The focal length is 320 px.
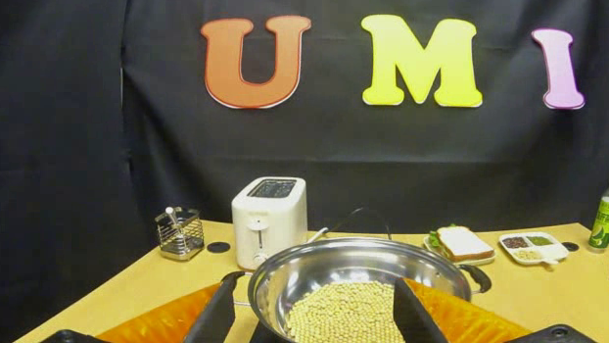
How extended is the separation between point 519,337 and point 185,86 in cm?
90.8

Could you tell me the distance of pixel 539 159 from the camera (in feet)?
2.42

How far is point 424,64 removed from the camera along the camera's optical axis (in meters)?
0.77

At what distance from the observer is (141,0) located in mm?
758

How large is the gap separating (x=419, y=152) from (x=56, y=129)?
3.209ft

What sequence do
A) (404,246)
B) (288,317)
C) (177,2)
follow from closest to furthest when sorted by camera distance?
(288,317)
(404,246)
(177,2)

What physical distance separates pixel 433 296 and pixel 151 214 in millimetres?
950

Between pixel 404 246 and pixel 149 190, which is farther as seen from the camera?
pixel 149 190

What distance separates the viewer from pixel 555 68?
2.203 feet

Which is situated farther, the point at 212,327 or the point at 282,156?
the point at 282,156

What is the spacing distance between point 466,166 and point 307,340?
0.72 metres

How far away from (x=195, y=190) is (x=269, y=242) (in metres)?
0.45

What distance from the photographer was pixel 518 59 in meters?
0.70

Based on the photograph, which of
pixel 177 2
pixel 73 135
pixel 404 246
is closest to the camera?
pixel 404 246

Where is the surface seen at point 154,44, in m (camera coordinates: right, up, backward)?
(-0.456, 0.419, -0.786)

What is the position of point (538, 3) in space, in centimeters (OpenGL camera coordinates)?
(74.2, 59.0, -64.0)

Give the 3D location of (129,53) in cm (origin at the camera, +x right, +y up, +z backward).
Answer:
(-54.6, 39.9, -79.2)

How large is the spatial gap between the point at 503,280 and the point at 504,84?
619 millimetres

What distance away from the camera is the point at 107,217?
2.508 ft

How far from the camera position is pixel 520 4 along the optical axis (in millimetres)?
662

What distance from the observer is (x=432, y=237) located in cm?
66.0

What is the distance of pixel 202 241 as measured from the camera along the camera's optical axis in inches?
25.05
